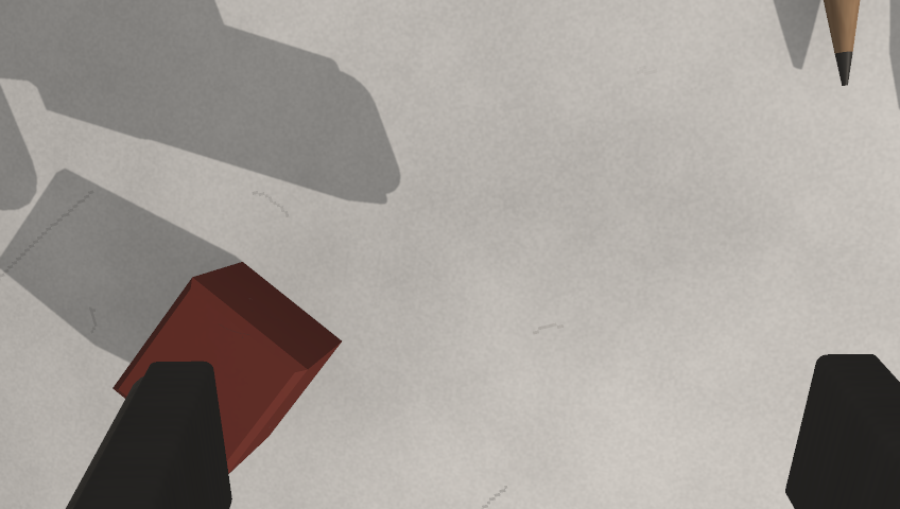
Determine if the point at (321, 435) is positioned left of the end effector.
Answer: yes
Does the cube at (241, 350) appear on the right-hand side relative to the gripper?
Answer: no
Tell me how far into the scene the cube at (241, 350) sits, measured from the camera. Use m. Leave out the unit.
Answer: 0.127
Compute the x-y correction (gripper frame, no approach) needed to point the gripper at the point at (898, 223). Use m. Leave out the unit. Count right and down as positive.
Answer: (0.068, -0.004)
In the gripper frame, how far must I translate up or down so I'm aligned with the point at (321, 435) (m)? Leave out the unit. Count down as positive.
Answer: 0.038
